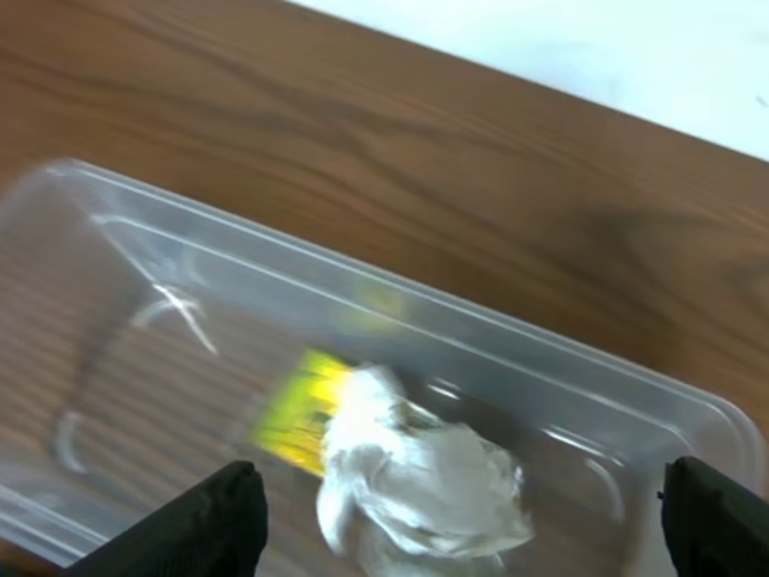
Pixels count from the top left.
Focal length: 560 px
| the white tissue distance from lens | 24 cm. |
